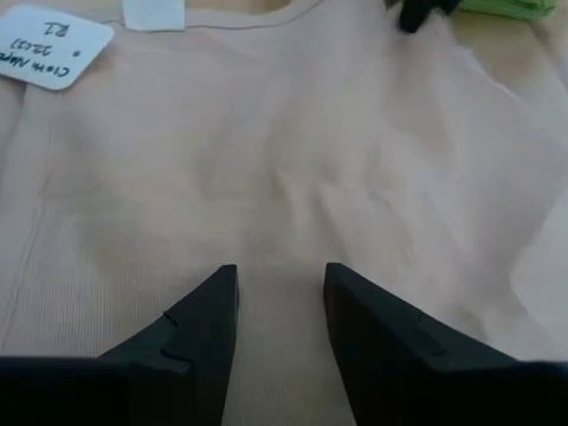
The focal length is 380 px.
Input: Is the white paper tag located at [39, 46] lost if only the left half of the frame is kept?
Output: no
Input: Could the gripper sweep through the whole right half of the photo and hit the white paper tag located at [39, 46]?
Output: no
